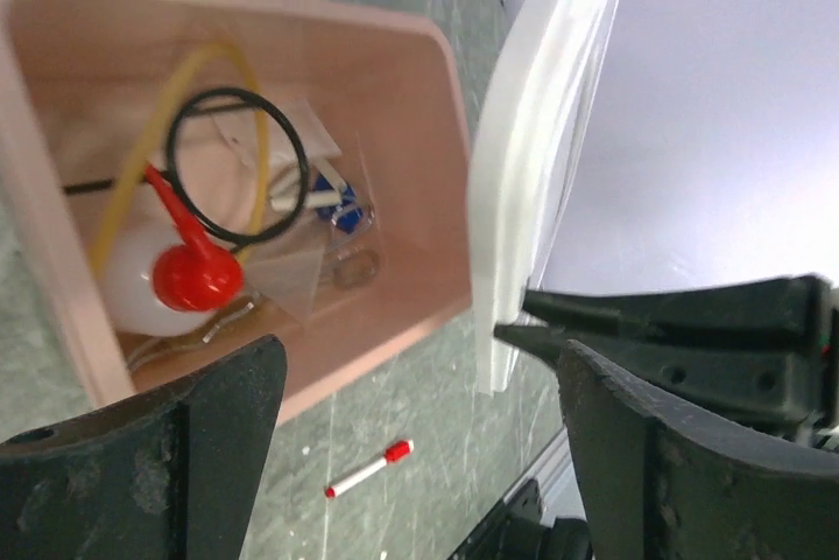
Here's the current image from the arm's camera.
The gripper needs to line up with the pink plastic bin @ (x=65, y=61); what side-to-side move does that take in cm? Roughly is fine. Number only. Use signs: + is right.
-18
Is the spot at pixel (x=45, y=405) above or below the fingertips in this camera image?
below
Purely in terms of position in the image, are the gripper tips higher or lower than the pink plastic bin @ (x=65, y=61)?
lower
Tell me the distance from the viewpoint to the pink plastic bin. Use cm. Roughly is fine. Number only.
24
